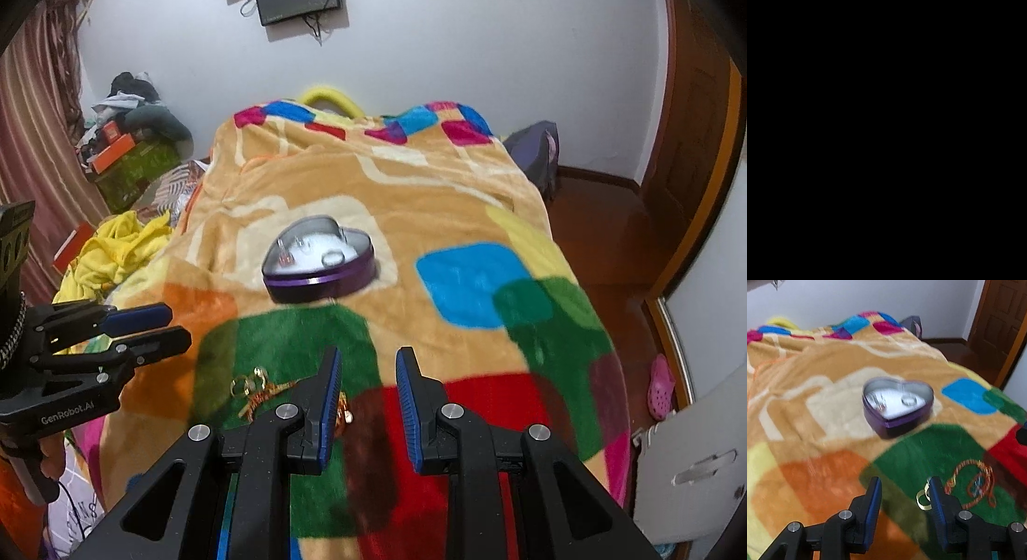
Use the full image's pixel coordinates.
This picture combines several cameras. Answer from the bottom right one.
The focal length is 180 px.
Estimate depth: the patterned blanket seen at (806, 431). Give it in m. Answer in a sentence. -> From the lens, the patterned blanket seen at (806, 431) is about 0.210 metres away.
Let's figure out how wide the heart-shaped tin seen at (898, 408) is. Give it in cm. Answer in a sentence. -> From the image, the width of the heart-shaped tin seen at (898, 408) is estimated at 8.8 centimetres.
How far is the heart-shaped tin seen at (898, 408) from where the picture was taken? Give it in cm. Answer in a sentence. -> The distance from the camera to the heart-shaped tin seen at (898, 408) is 22.8 centimetres.
